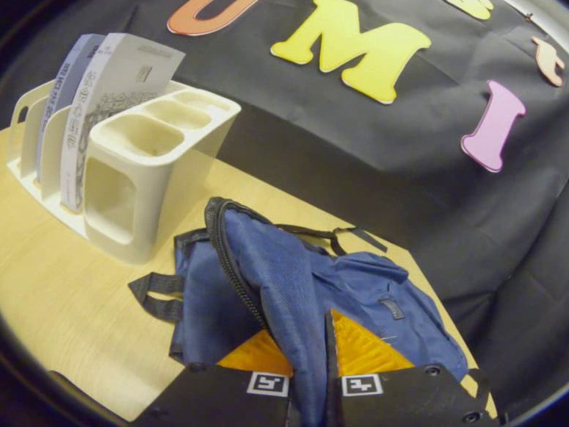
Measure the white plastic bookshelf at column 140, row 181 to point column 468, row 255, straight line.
around 84.3 centimeters
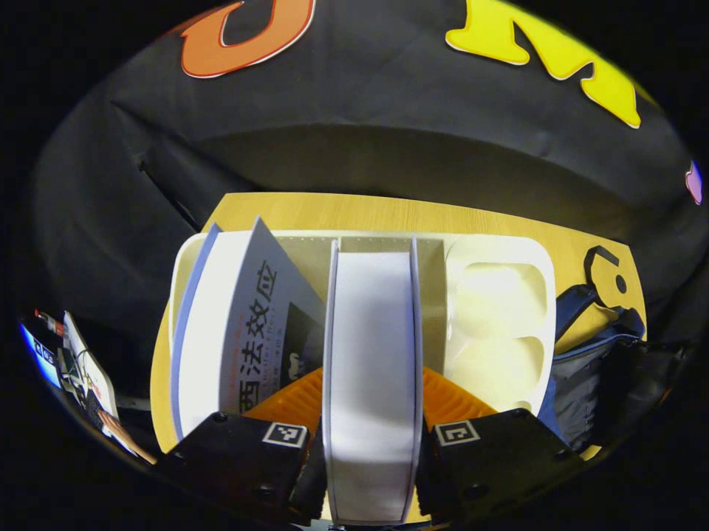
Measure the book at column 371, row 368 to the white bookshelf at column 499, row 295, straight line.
around 12.8 centimeters
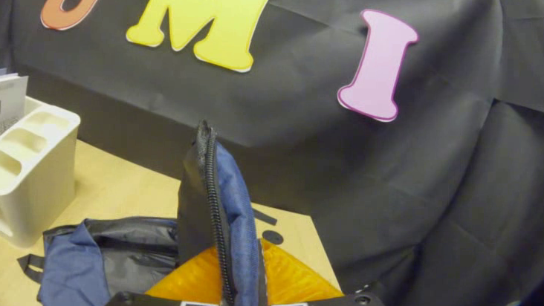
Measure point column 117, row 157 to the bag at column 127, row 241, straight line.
around 41.2 centimeters
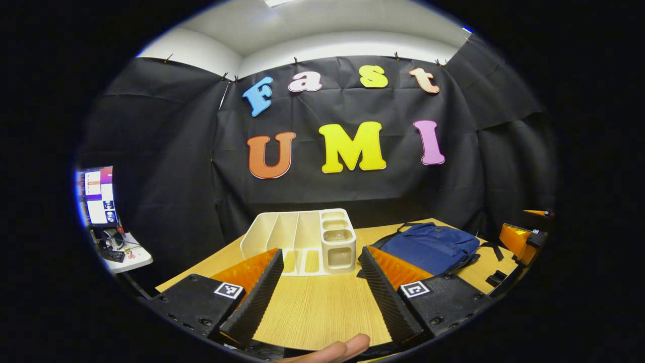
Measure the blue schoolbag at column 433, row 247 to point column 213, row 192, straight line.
around 116.1 centimeters
